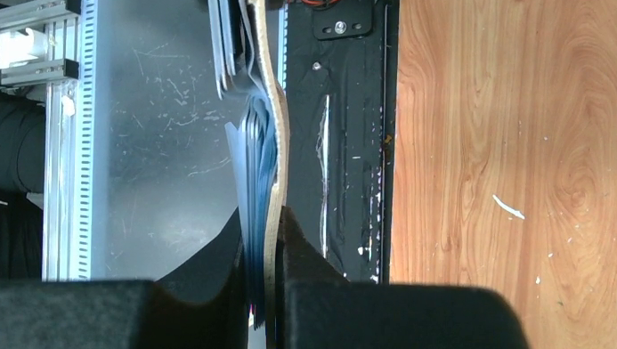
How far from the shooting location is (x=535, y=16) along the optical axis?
37.3 cm

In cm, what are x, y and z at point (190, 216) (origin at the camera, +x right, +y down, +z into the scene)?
(-16.5, 5.9, 52.6)

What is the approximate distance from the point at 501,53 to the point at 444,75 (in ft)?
0.179

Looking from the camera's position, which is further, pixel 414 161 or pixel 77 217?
pixel 77 217

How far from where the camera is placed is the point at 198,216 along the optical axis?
0.520 metres

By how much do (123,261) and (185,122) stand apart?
0.241 m

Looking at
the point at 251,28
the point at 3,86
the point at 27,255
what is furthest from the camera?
the point at 27,255

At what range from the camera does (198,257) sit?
0.091 meters

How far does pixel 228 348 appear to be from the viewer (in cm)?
6.1

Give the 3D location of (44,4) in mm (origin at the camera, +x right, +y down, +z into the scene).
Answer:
(-451, -290, 612)

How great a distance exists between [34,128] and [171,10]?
38.9 centimetres

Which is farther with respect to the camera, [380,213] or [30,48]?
[30,48]

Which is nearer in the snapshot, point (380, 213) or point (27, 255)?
point (380, 213)

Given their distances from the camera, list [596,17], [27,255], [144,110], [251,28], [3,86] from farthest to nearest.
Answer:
[27,255] > [3,86] > [144,110] > [596,17] > [251,28]

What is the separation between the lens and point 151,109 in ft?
1.812

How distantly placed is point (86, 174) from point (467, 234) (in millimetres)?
569

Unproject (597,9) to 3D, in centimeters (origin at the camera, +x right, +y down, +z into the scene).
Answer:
(26.0, -14.9, 35.6)

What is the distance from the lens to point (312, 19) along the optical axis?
452mm

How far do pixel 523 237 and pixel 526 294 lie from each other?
5.4cm

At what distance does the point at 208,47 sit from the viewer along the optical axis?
20.24 inches

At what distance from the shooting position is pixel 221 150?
505mm

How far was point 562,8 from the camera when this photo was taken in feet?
1.198

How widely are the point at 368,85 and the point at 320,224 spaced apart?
168 millimetres
